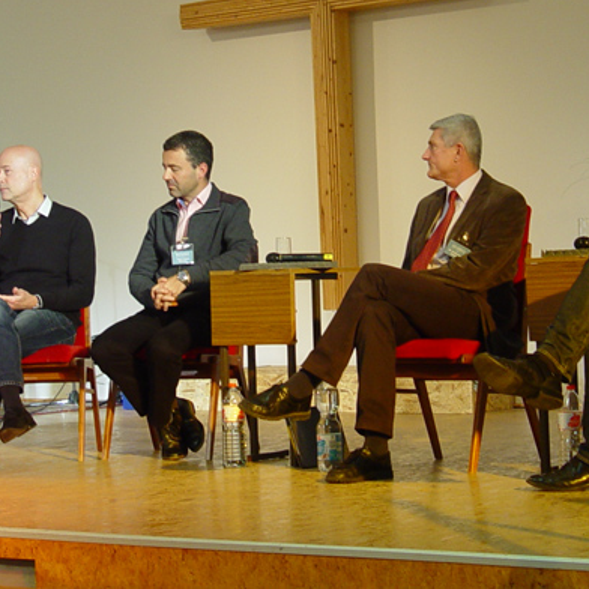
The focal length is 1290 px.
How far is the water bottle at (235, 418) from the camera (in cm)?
421.5
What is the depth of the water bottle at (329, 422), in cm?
398.6
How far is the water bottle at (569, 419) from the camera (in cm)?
386.5
